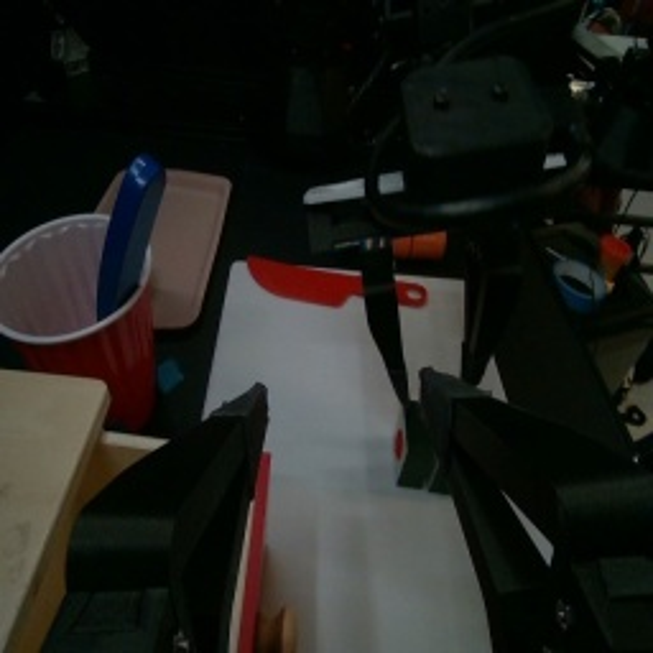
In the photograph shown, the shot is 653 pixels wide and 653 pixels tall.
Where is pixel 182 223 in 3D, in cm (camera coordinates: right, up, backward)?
(-17.2, 9.3, -46.0)

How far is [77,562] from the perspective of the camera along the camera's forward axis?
0.227 feet

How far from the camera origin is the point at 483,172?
0.527 ft

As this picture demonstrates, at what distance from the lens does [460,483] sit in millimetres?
118

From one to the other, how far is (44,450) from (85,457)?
1.7 centimetres

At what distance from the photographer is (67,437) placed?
0.18m

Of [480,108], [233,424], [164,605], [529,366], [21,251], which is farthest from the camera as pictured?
[529,366]

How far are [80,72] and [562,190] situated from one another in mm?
775

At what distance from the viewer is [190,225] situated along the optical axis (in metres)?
0.46

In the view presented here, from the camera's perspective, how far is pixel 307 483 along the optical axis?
0.29 metres

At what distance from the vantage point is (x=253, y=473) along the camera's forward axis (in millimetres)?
125

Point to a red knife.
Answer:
(358, 292)

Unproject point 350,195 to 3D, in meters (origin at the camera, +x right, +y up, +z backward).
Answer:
(0.012, 0.053, -0.207)

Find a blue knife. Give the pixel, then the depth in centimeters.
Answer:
[128,218], 20.2 centimeters

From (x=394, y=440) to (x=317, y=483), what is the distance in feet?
0.21

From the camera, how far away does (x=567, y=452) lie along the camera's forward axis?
83 millimetres

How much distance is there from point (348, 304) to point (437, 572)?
0.21 m

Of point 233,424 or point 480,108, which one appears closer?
point 233,424

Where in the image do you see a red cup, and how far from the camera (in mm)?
(65, 307), 290 mm
